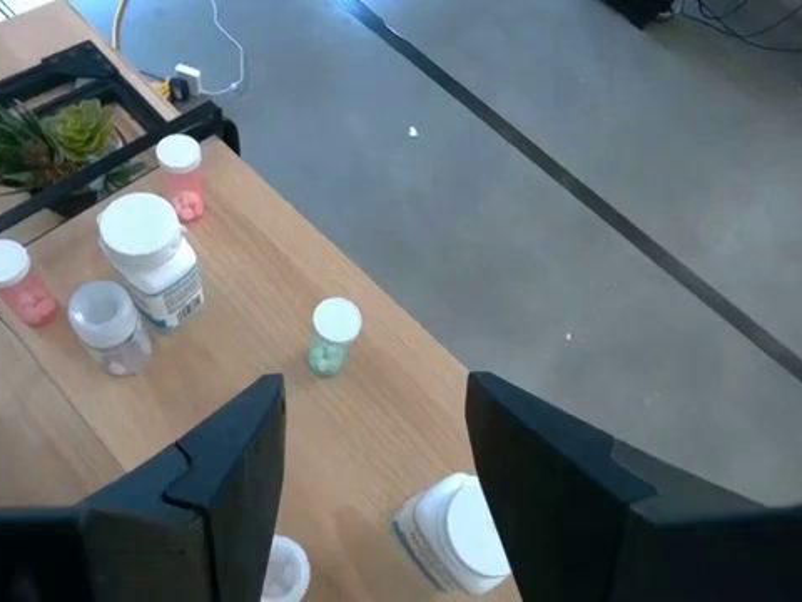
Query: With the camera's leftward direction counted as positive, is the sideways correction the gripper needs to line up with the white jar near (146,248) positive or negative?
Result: positive
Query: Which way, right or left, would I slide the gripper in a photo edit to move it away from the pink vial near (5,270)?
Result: right
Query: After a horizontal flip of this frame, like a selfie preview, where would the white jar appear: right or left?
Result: right
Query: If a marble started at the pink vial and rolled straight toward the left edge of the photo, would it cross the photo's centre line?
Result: no
